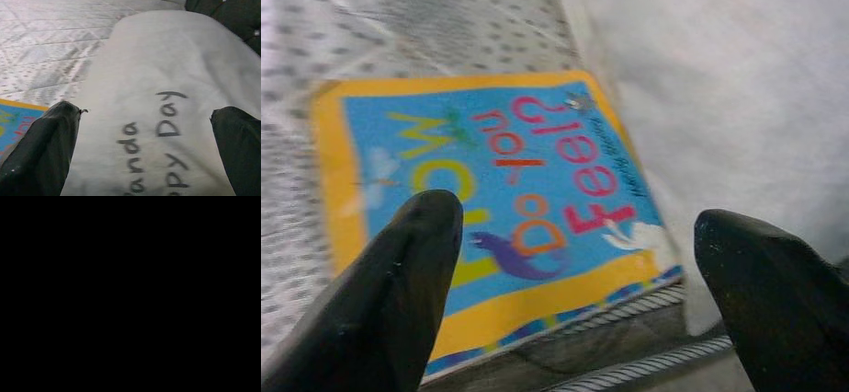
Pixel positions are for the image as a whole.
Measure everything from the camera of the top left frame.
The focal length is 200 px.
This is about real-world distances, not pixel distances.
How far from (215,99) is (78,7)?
88.9cm

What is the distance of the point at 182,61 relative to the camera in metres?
0.264

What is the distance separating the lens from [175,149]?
0.625 ft

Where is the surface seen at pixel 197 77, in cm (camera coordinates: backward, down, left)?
(-23.5, -2.3, -7.8)

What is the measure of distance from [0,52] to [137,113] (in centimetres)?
47.8

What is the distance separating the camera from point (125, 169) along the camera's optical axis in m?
0.193

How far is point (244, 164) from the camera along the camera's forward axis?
75 millimetres

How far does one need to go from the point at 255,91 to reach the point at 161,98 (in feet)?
0.381

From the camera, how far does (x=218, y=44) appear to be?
31.3 centimetres

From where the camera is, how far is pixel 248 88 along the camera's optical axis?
0.787 feet

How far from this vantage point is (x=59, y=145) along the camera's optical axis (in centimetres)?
7.3

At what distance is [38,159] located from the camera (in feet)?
0.195

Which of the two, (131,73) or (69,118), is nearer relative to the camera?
(69,118)

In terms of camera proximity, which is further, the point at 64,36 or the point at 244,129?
the point at 64,36

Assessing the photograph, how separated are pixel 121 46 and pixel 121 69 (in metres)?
0.081

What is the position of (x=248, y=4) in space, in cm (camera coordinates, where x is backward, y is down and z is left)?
(-48.0, -21.9, -27.7)

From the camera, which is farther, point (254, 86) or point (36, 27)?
point (36, 27)
